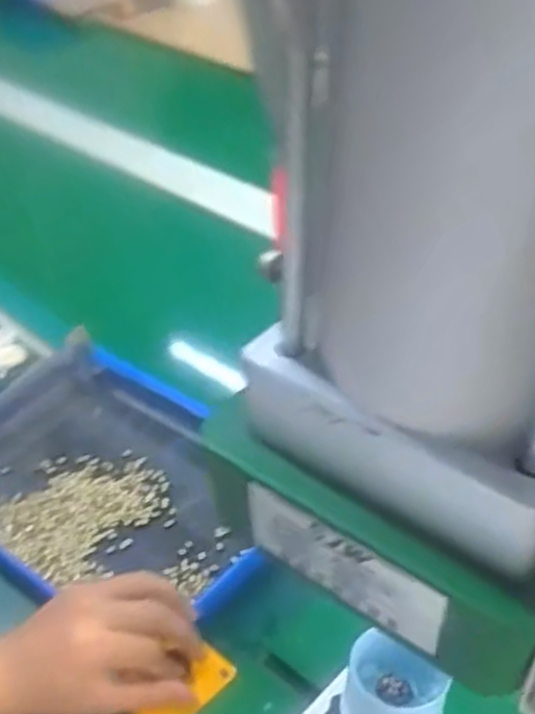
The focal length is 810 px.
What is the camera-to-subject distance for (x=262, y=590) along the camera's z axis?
2.041 ft

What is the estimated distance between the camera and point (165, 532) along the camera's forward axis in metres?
0.686

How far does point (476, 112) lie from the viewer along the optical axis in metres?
0.205

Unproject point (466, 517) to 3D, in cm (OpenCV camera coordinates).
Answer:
(5.8, 4.7, 23.5)

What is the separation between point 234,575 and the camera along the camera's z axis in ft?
2.075

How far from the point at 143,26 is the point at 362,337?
170.3 centimetres

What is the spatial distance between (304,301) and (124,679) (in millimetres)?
335

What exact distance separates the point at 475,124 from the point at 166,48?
69.40 inches

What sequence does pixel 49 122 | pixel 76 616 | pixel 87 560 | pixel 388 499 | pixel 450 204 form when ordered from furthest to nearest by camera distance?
pixel 49 122 > pixel 87 560 > pixel 76 616 > pixel 388 499 > pixel 450 204

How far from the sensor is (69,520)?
0.686 metres

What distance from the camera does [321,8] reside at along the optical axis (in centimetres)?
21.3

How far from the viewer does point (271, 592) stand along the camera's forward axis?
617mm

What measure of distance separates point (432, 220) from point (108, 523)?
52.7 centimetres

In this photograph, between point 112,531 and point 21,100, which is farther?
point 21,100

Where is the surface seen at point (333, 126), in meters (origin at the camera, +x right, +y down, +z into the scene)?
(0.017, -0.059, 0.230)

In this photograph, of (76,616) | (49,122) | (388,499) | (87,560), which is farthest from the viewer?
(49,122)

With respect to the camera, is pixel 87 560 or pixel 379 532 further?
pixel 87 560

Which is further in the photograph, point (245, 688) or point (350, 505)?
point (245, 688)

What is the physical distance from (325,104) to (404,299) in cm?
5.6

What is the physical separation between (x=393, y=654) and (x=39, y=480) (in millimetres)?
422

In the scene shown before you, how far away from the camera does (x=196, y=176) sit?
138.5 centimetres

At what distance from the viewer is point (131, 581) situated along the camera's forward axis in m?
0.512

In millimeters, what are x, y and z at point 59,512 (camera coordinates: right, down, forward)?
(-184, 137, 692)
